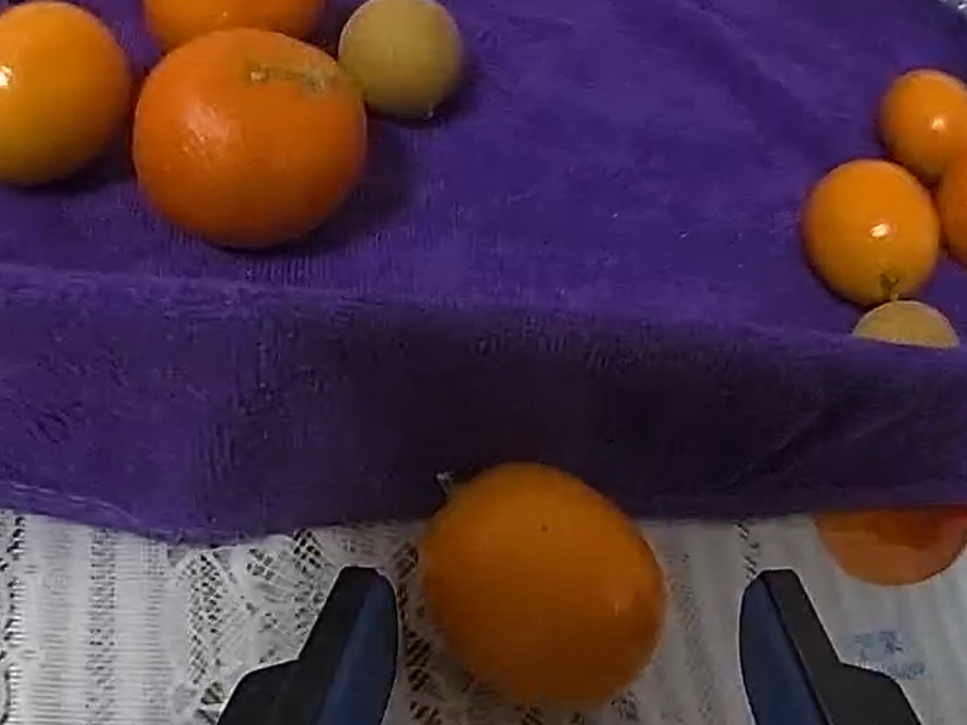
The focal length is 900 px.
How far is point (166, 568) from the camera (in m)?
0.122
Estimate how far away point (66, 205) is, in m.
0.144
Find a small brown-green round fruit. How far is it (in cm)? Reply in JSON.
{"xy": [401, 47], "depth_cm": 17.2}
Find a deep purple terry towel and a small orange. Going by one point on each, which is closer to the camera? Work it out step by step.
Deep purple terry towel: pixel (569, 269), depth ≈ 17.9 cm
Small orange: pixel (537, 577), depth ≈ 11.4 cm
Depths: 11.4 < 17.9
Closer to the camera: small orange
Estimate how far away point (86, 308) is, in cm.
10.1
